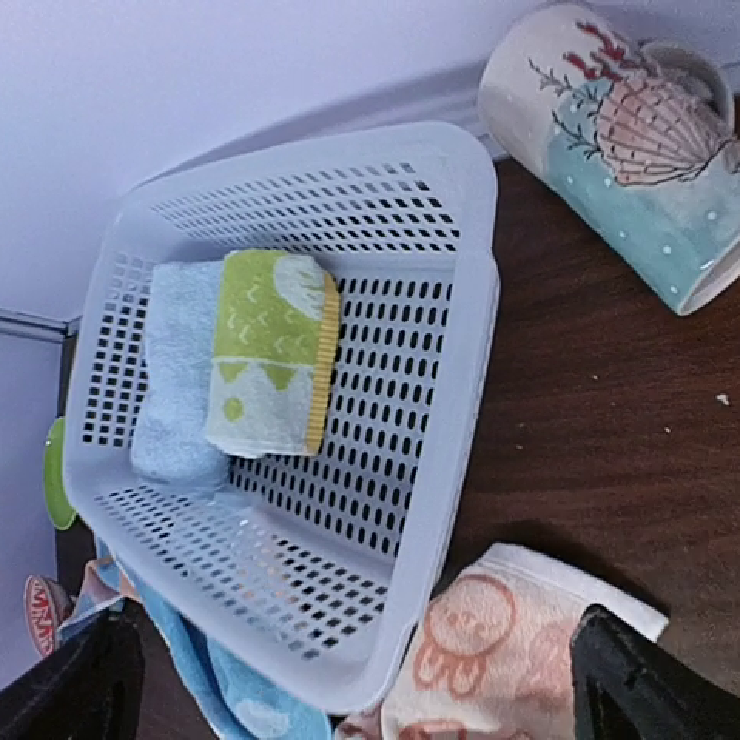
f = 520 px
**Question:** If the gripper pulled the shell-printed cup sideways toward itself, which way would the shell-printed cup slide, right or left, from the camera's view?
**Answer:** Left.

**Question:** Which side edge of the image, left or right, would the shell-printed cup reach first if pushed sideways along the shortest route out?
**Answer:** Right.

